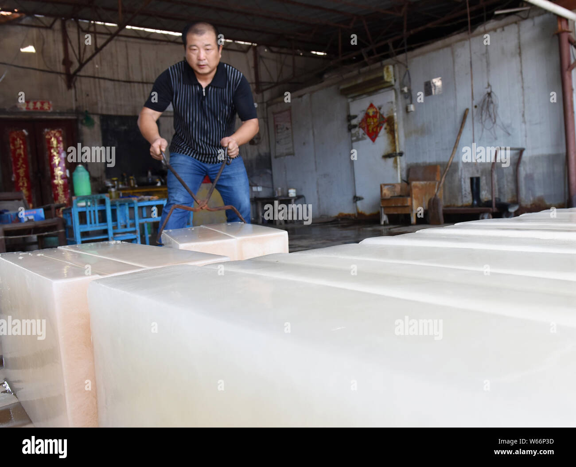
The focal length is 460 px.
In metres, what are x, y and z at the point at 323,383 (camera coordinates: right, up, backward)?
(0.03, -0.13, -0.40)

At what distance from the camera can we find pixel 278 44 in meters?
10.6

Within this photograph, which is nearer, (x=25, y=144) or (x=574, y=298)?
(x=574, y=298)

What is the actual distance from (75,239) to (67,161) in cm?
510

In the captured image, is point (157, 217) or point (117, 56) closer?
point (157, 217)

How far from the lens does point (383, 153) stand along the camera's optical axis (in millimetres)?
8672

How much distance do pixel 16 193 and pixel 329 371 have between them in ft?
17.2

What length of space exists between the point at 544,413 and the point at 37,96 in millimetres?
10296

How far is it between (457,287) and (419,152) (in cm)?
795

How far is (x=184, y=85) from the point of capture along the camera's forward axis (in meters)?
2.92

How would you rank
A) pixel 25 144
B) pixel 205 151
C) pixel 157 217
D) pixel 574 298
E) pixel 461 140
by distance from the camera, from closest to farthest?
1. pixel 574 298
2. pixel 205 151
3. pixel 157 217
4. pixel 461 140
5. pixel 25 144

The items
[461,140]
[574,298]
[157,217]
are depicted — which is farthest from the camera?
[461,140]

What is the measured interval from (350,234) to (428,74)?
3.39 m

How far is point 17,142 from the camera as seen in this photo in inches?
344

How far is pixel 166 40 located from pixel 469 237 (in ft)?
34.0

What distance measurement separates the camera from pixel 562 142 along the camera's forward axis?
6191 millimetres

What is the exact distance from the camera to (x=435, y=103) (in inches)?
306

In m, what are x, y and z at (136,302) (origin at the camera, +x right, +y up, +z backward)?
(-0.22, -0.10, -0.66)

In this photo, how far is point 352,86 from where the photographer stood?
29.3ft

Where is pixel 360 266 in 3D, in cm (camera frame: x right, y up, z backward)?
(13, -6, -86)

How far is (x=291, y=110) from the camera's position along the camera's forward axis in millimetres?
10930

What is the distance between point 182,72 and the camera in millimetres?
2916
